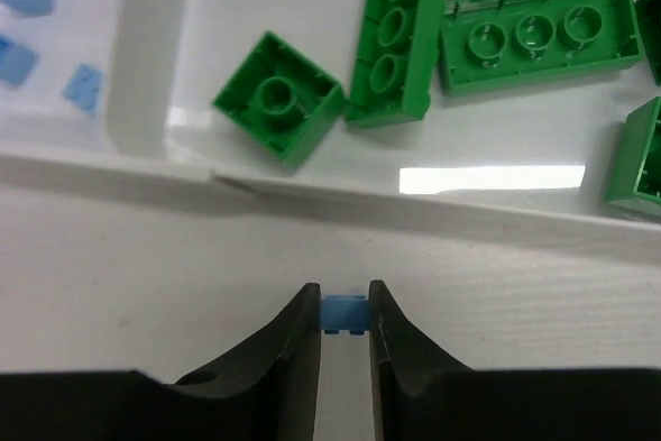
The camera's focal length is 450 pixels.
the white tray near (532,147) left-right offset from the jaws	6.7 cm to the right.
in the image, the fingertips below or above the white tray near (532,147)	Below.
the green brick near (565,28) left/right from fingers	7.3 cm to the right.
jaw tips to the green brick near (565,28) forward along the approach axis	6.5 cm.
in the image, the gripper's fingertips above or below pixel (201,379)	Above.
